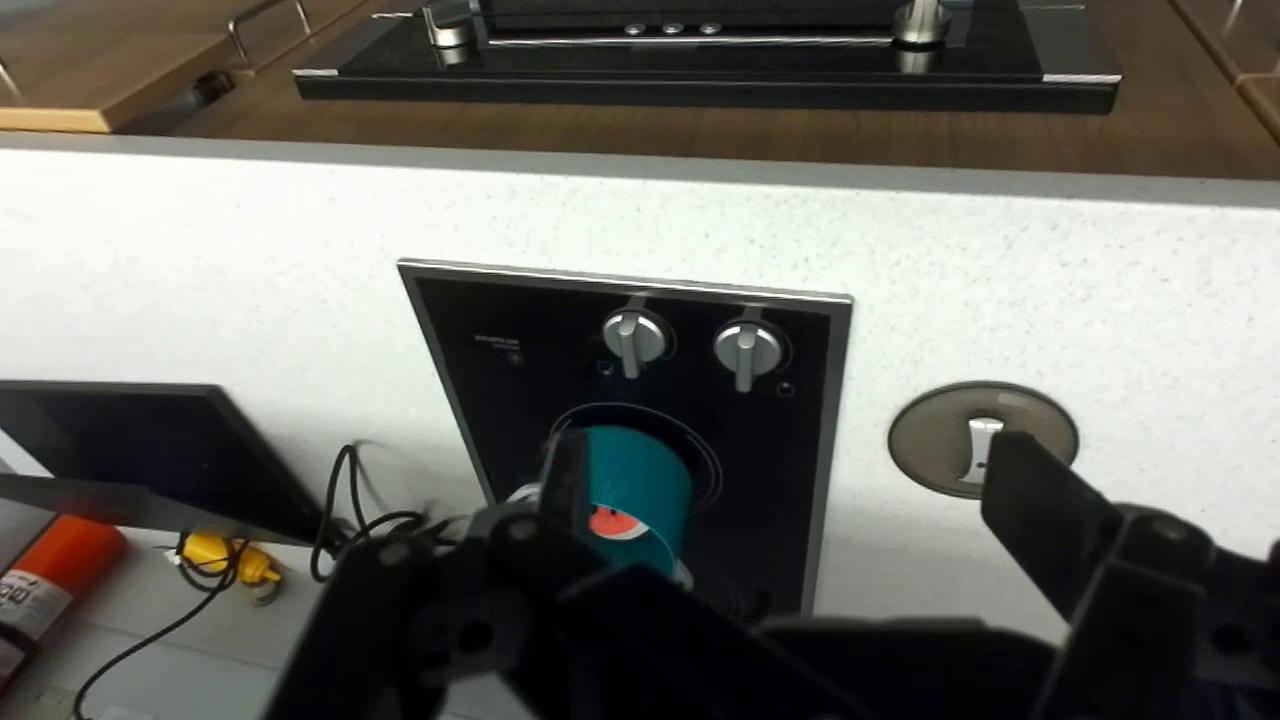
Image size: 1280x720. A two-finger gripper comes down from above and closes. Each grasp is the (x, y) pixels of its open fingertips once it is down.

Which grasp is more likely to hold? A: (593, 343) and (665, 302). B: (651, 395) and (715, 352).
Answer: A

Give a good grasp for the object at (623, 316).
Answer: [[606, 358], [674, 307]]

